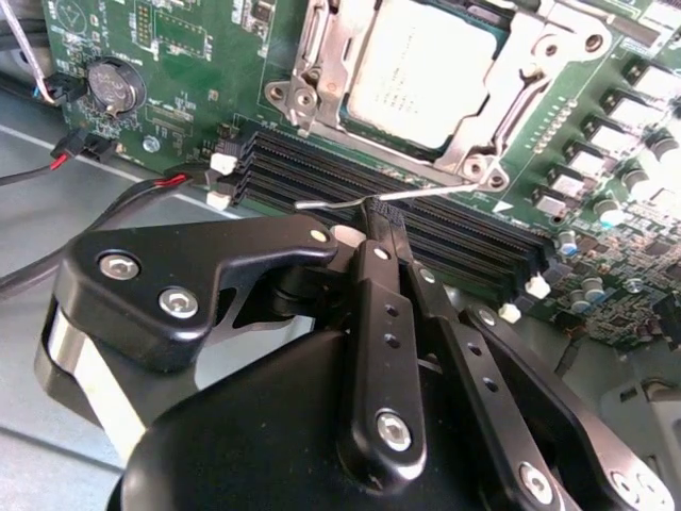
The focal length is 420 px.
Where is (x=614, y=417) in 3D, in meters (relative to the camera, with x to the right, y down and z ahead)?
(0.119, 0.071, 0.181)

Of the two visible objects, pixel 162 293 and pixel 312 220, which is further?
pixel 312 220

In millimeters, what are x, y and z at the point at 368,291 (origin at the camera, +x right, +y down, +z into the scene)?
(7, 9, 98)

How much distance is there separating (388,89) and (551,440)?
116 millimetres

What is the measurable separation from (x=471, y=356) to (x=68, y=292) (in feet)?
0.256

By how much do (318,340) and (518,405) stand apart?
0.053m

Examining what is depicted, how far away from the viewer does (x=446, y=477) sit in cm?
6.8

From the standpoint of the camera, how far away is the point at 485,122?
0.485 ft

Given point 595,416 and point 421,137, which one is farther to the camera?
point 421,137

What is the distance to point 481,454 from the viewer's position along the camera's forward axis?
0.070 m

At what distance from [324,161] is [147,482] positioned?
0.142 meters

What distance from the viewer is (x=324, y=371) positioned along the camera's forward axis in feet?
0.258

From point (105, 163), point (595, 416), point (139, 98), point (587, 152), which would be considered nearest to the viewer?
point (595, 416)

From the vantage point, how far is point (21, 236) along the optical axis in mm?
171

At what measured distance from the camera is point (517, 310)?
0.628 ft

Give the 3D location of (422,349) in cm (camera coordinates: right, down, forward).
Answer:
(2.0, 2.4, 10.3)

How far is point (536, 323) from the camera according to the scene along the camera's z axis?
217 millimetres

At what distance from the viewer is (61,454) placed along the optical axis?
0.120 meters

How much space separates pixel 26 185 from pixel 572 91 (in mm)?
224

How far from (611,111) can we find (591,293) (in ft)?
0.280

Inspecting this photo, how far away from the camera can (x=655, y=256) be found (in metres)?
0.177

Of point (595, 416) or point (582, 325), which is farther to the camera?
point (582, 325)

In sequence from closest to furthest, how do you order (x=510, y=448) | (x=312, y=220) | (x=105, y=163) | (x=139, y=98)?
1. (x=510, y=448)
2. (x=312, y=220)
3. (x=139, y=98)
4. (x=105, y=163)
